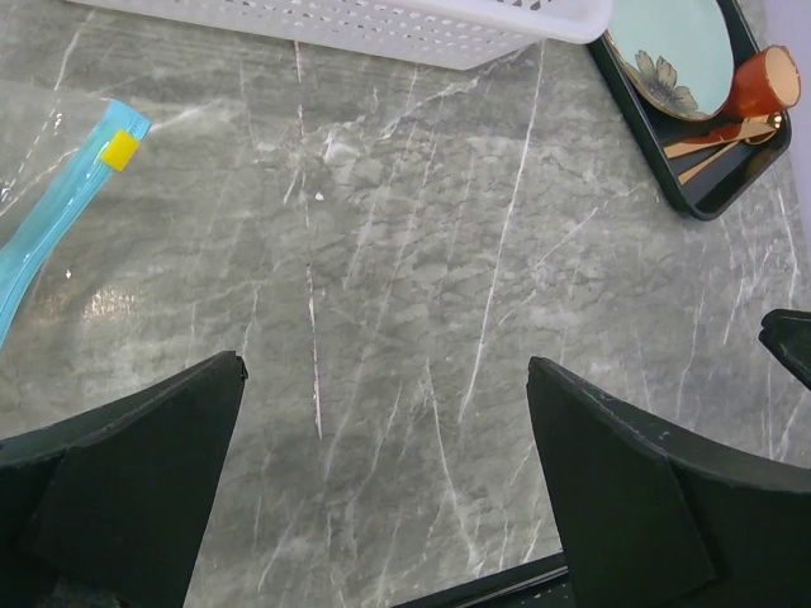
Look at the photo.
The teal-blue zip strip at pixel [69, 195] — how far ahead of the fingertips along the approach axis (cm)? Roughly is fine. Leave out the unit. 7
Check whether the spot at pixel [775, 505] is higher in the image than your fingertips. no
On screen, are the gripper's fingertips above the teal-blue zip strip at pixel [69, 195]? no
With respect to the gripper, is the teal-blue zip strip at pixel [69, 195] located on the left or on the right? left
